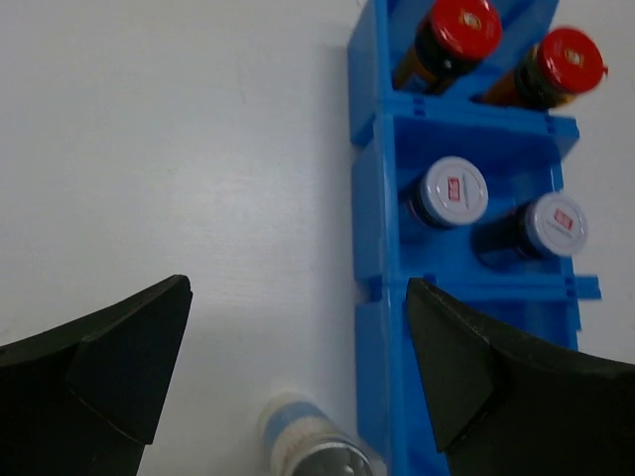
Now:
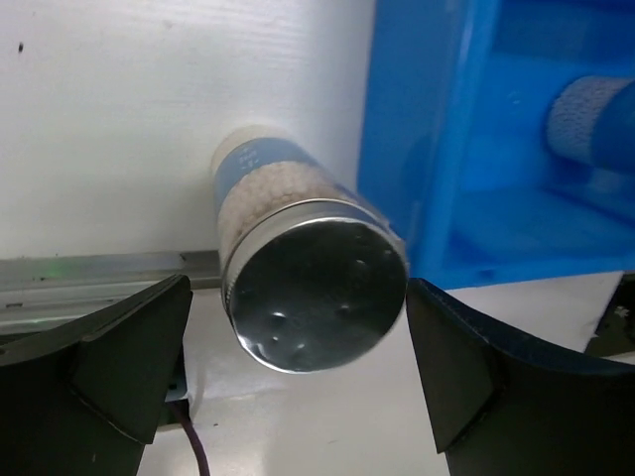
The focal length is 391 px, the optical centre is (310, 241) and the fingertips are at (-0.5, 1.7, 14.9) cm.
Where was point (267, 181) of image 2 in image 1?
[298, 430]
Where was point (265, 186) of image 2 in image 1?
[297, 433]
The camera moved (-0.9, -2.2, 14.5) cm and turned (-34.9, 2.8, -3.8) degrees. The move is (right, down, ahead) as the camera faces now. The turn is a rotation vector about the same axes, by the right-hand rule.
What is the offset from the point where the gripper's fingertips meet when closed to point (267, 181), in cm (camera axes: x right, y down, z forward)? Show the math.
Match in image 1: (298, 430)
Lens distortion: small
With the camera's turn undone = (298, 430) rotated by (34.9, -2.8, 3.8) degrees = (276, 177)
Shift in x = 276 - 267 = 9 px, too small to triangulate
Depth by eye ≈ 14.1 cm
Right of the camera = (x - centre x) * depth / focal length = (267 - 310) * 14.1 / 391 = -1.6 cm
Down from the camera = (y - centre y) * depth / focal length = (181 - 241) * 14.1 / 391 = -2.2 cm
Offset = (right, down, depth) - fingertips = (-1.6, -2.2, 14.1) - (-0.5, 1.7, 14.9) = (-1.1, -3.9, -0.8) cm
If I closed now, would that point be between the fingertips? no
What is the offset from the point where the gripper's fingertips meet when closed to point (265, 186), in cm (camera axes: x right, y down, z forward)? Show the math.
Match in image 1: (297, 433)
Lens distortion: small, but there's too little parallax to triangulate reliably
Depth by eye ≈ 13.8 cm
Right of the camera = (x - centre x) * depth / focal length = (265 - 310) * 13.8 / 391 = -1.6 cm
Down from the camera = (y - centre y) * depth / focal length = (186 - 241) * 13.8 / 391 = -1.9 cm
Offset = (right, down, depth) - fingertips = (-1.6, -1.9, 13.8) - (-0.5, 1.7, 14.9) = (-1.1, -3.6, -1.1) cm
If I closed now, would that point be between the fingertips? no
